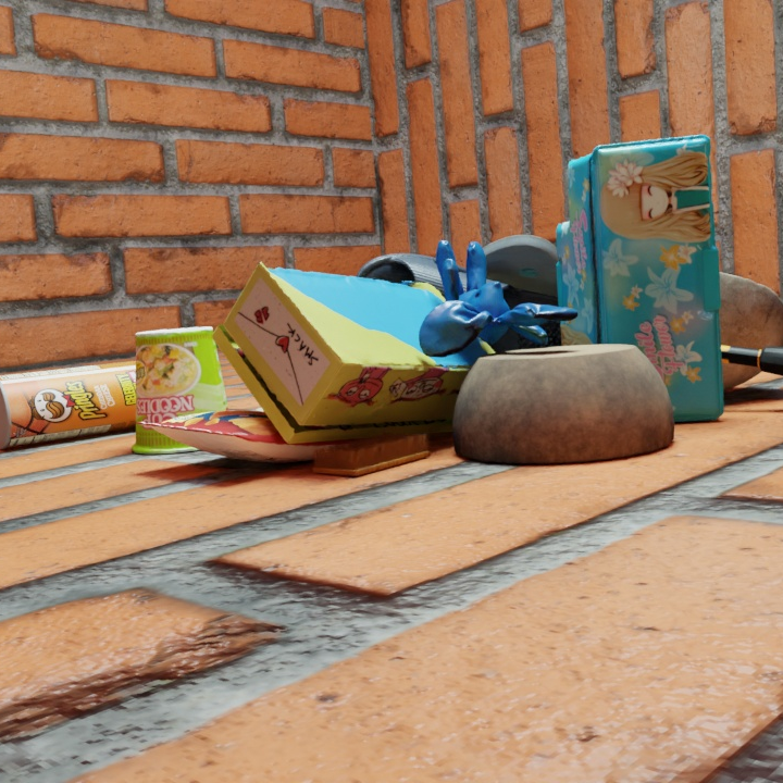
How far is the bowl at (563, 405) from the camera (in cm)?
74.3
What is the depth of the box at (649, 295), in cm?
83.5
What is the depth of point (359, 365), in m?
0.759
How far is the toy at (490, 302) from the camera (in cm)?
79.6
